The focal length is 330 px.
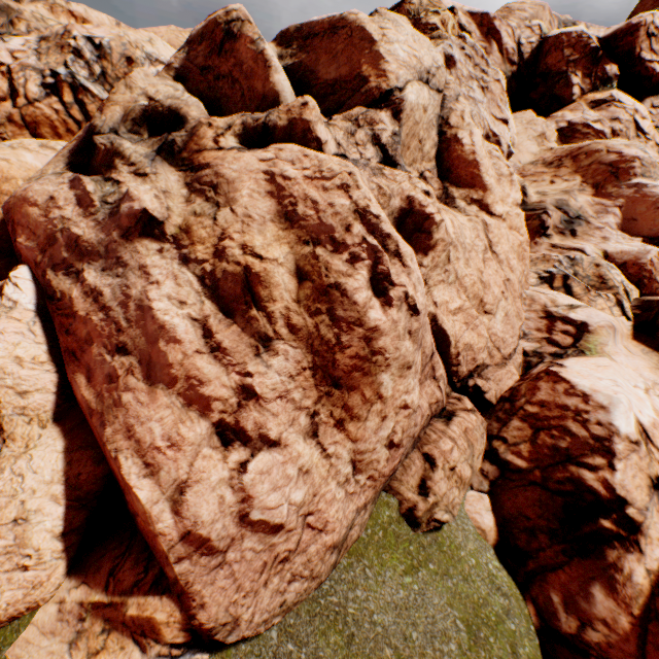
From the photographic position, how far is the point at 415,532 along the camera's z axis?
5883 millimetres

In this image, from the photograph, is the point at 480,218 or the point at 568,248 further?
the point at 568,248

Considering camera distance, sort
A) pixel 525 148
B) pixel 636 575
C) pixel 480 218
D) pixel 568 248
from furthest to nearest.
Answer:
pixel 525 148, pixel 568 248, pixel 480 218, pixel 636 575

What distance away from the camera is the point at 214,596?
4.66 m

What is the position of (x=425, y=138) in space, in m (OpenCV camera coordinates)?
(2.54, -5.04, 8.70)

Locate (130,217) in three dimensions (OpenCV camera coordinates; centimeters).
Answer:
(-333, -187, 551)

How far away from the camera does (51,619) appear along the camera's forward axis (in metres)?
4.73

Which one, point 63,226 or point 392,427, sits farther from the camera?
point 63,226

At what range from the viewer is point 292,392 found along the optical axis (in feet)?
16.1

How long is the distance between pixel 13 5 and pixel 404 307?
87637 millimetres

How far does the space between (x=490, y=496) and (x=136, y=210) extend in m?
8.55

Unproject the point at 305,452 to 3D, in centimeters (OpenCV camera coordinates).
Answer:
(-36, 185, 495)

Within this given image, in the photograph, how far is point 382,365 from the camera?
201 inches

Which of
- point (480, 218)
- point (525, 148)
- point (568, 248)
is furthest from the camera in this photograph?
point (525, 148)

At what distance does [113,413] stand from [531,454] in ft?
25.2

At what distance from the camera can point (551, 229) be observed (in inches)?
539

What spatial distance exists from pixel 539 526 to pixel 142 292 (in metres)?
8.13

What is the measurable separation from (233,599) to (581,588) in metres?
5.63

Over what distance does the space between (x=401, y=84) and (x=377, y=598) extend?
33.9ft

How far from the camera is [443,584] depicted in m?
5.52

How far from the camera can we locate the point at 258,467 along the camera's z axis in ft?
15.2

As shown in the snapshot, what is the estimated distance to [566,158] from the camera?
52.3 feet

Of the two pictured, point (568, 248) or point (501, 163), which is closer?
point (501, 163)
